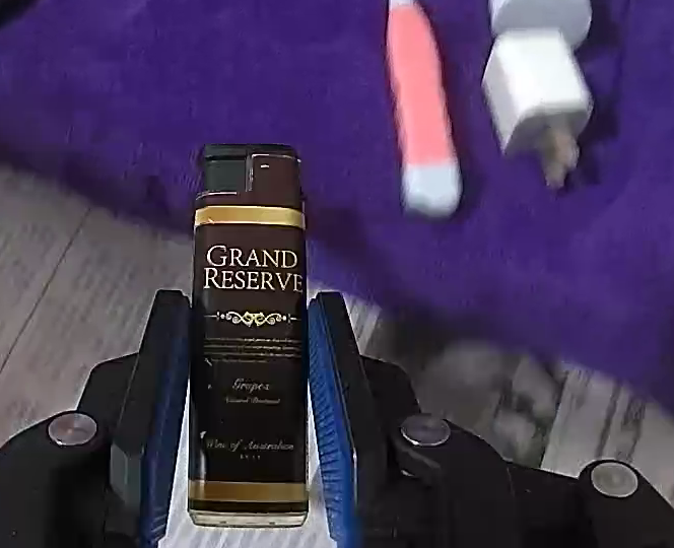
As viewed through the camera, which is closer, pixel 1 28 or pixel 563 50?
pixel 563 50

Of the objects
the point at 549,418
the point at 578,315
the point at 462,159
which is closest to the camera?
the point at 578,315

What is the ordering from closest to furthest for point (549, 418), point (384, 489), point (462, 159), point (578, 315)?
point (384, 489)
point (578, 315)
point (549, 418)
point (462, 159)

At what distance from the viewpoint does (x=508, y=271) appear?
0.147 metres

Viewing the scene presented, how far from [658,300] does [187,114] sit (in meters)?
0.155

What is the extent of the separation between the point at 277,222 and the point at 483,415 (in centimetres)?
8.8

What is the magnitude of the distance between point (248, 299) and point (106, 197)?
83 millimetres

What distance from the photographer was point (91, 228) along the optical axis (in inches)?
7.44

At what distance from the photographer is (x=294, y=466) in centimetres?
11.6

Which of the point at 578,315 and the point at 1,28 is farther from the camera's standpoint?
the point at 1,28

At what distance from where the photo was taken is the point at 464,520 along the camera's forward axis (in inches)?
2.77

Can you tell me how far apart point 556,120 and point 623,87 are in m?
0.047

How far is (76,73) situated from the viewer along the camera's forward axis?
8.04 inches

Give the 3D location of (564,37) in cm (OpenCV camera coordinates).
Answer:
(8.1, -7.7, 19.5)

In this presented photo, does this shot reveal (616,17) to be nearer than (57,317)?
No

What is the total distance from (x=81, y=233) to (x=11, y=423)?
0.215 ft

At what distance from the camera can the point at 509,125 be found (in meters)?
0.183

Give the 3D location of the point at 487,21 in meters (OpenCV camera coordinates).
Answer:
(0.058, -0.090, 0.213)

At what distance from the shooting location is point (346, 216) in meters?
0.152

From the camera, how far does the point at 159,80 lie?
0.204 m

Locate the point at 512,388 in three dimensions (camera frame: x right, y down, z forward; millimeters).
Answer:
(51, 34, 176)

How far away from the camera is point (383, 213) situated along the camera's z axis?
0.615 feet
